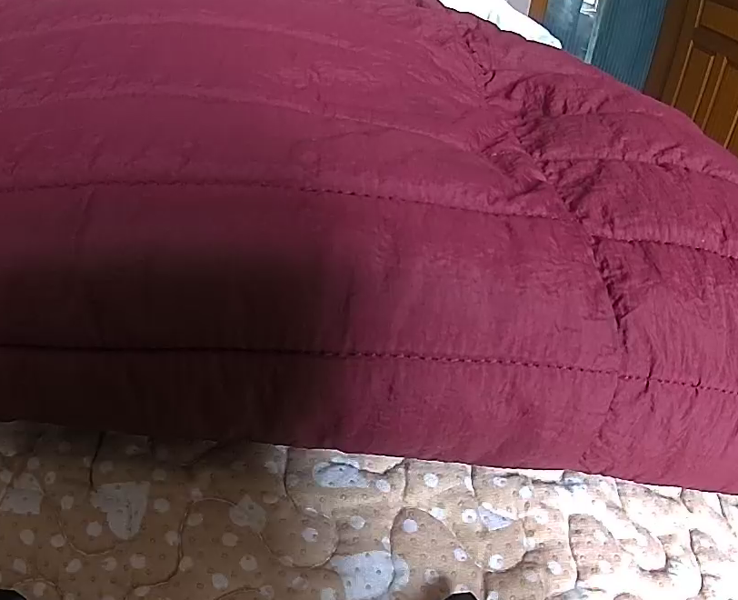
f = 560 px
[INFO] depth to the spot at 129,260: 11 cm.
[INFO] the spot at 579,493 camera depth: 17 cm.
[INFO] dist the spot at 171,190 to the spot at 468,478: 11 cm.
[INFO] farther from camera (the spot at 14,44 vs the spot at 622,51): The spot at 622,51.
